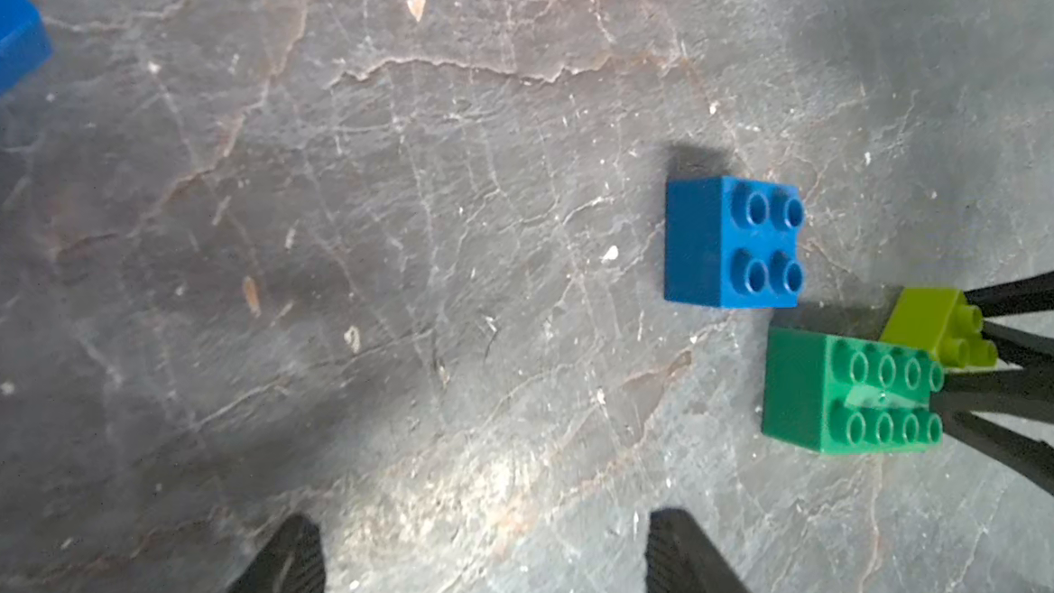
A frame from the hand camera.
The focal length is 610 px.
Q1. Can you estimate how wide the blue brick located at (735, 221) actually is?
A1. 3.6 centimeters

